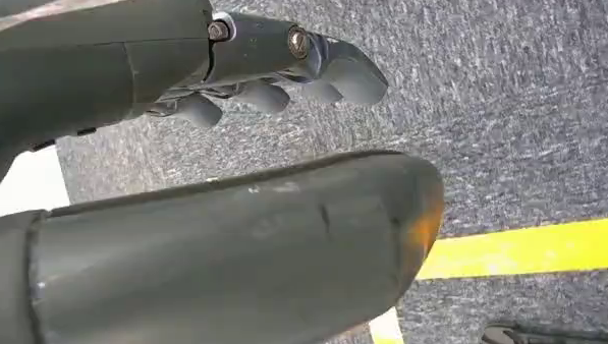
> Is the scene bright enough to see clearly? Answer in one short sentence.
Yes, the scene is brightly lit and easy to see.
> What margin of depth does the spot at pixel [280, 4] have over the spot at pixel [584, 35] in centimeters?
22.4
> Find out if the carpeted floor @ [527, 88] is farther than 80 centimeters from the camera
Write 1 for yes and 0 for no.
0
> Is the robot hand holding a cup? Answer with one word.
No
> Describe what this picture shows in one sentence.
A dark grey robot hand with several fingers is held over a speckled grey carpet marked with yellow and white strips.
